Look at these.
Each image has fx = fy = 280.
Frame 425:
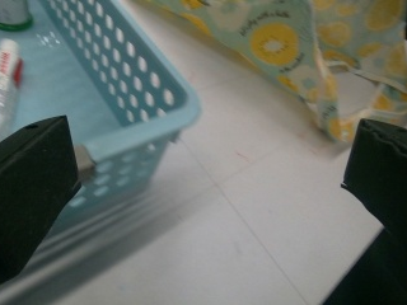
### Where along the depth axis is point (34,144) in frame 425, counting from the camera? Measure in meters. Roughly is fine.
0.07 m.

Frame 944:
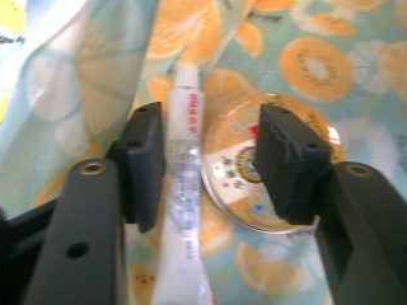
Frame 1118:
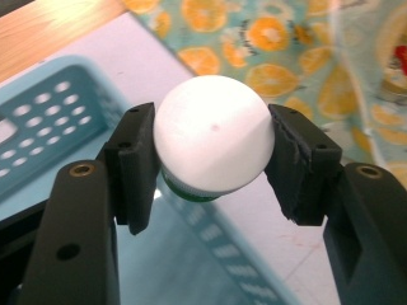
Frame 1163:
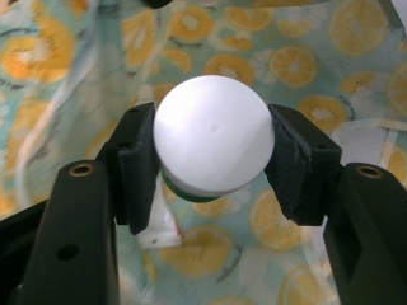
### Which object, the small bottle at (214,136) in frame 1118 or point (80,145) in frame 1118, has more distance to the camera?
Point (80,145) in frame 1118.

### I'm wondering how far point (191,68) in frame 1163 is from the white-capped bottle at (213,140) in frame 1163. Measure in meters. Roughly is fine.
0.20 m.

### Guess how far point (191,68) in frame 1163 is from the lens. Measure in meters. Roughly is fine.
0.27 m.

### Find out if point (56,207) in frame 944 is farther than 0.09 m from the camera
No.

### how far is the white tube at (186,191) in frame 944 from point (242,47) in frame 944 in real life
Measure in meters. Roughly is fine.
0.11 m.

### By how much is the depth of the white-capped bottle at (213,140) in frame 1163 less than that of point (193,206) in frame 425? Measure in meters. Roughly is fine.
0.12 m.

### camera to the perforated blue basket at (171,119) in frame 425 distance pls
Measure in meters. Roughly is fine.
0.13 m.

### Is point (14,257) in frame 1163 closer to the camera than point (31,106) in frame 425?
Yes.

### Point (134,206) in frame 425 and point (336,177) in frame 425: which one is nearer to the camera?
Point (134,206) in frame 425.

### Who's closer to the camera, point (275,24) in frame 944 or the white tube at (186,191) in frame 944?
The white tube at (186,191) in frame 944.

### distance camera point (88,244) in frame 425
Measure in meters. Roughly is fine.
0.17 m.

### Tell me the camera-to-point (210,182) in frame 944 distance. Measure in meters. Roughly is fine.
0.13 m.

